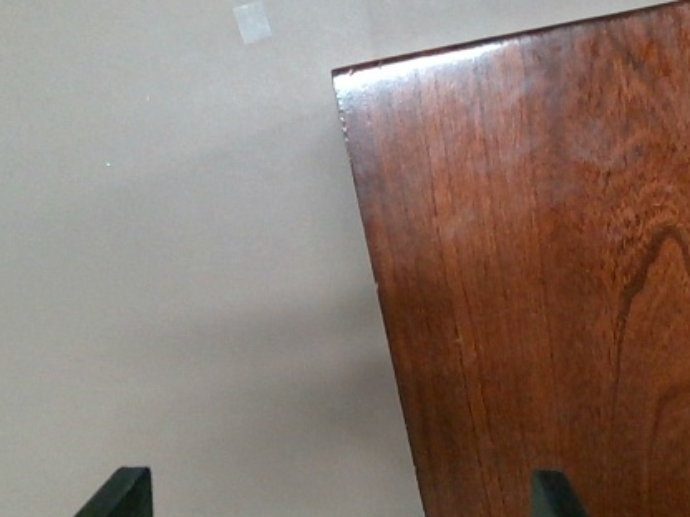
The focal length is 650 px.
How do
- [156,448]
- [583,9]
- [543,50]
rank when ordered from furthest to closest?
[156,448], [583,9], [543,50]

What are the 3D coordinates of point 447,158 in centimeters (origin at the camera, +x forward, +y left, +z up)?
(32.5, -5.2, 5.1)

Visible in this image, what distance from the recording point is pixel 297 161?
53.4cm

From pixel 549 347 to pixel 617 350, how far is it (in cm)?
3.8

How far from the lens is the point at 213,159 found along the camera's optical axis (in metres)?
0.54

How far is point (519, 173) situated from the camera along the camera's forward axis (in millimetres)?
325

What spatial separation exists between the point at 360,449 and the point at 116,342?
0.23 m

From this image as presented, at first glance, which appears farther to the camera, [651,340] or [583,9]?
[583,9]

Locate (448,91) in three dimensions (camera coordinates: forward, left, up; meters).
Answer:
(0.320, -0.052, 0.084)

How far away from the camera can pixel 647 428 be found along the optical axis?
347 mm

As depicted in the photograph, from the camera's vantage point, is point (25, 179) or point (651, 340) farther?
point (25, 179)

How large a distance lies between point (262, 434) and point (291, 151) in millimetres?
249

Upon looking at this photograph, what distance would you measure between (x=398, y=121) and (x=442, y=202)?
4.7cm

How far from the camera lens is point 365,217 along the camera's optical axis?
331 mm

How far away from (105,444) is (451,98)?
443mm

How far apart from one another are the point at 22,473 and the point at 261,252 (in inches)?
11.47

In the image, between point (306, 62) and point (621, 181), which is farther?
point (306, 62)

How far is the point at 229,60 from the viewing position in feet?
1.71

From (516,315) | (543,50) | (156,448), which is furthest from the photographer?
(156,448)

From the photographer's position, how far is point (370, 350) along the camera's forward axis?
55.9 cm

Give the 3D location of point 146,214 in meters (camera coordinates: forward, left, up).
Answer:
(0.545, 0.164, 0.037)

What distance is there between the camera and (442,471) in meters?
0.35

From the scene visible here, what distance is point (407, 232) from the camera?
0.33 meters
